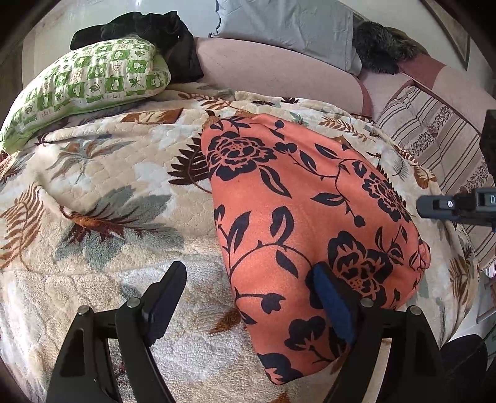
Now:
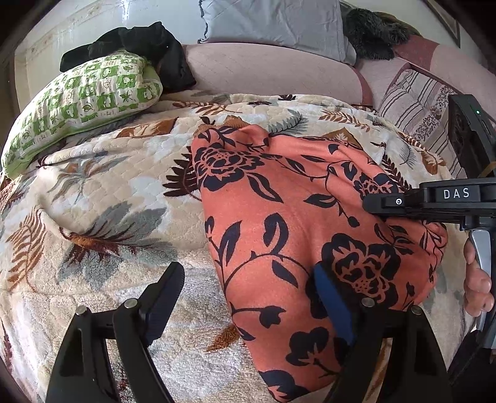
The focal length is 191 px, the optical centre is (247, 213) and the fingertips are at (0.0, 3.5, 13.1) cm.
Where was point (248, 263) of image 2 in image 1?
[254, 252]
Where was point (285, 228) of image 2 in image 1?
[292, 220]
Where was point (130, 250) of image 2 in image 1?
[136, 233]
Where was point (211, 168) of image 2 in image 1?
[224, 158]
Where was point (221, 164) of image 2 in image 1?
[234, 154]
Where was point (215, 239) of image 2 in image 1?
[224, 227]
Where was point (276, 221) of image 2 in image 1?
[283, 214]
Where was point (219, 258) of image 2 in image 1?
[227, 244]
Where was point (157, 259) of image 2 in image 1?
[163, 244]
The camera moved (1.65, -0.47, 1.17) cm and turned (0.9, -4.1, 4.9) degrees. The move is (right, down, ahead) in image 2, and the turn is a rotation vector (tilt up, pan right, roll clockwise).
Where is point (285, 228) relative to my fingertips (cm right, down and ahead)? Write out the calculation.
Same point in image 1: (292, 220)
Lens distortion: small
Without the rotation = (292, 220) rotated by (-0.9, 4.1, -4.9) degrees = (307, 219)
Shift in x = 307 - 285 = 22 px
Pixels from centre = 307 - 247 = 60 px
Depth = (focal length × move right - pixels from centre × move ahead) / shift = (191 × 1.65 - 60 × 1.17) / 22 = (315.15 - 70.2) / 22 = 244.95 / 22 = 11.1 cm
Right of the camera = (x - centre x) × depth / focal length = (285 - 247) × 11.1 / 191 = 2.2 cm
Down from the camera = (y - centre y) × depth / focal length = (228 - 213) × 11.1 / 191 = 0.9 cm
From the fingertips = (right, down, depth) - fingertips = (2.2, 0.9, 11.1) - (0.0, 3.5, 13.1) = (2.2, -2.6, -2.0) cm
Between the fingers? no
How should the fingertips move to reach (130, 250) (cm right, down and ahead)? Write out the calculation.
Same point in image 1: (136, 233)
Lens distortion: too large to triangulate
Depth by eye ≈ 13.6 cm
Right of the camera ≈ -9.9 cm
Down from the camera ≈ 3.1 cm
From the fingertips = (right, down, depth) - fingertips = (-9.9, 3.1, 13.6) - (0.0, 3.5, 13.1) = (-9.9, -0.4, 0.5) cm
Between the fingers? no
